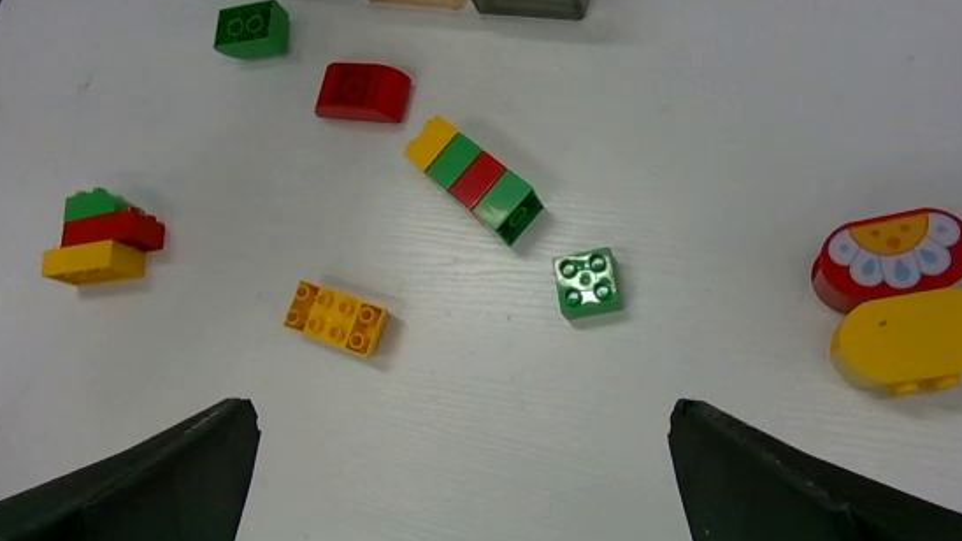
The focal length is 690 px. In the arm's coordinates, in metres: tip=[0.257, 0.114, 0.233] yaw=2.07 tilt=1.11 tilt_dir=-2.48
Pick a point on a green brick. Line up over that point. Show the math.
Green brick: at (251, 30)
Where the gripper would land: (607, 452)
Offset right in the picture ≈ -0.228 m
Offset up in the picture ≈ 0.295 m
Picture right, in the arm's axes = (cos(yaw), sin(yaw)) = (cos(2.07), sin(2.07)) = (-0.479, 0.878)
Picture up, in the arm's axes = (-sin(yaw), cos(yaw)) = (-0.878, -0.479)
Move = offset right · picture right + offset up · picture up = -0.228 · (-0.479, 0.878) + 0.295 · (-0.878, -0.479) = (-0.150, -0.341) m
Target = tip + move = (0.257, 0.114) + (-0.150, -0.341) = (0.107, -0.227) m
Distance to move = √((-0.150)² + (-0.341)²) = 0.373 m
Lined up already (within 0.02 m)? 0.373 ≥ 0.02, so no
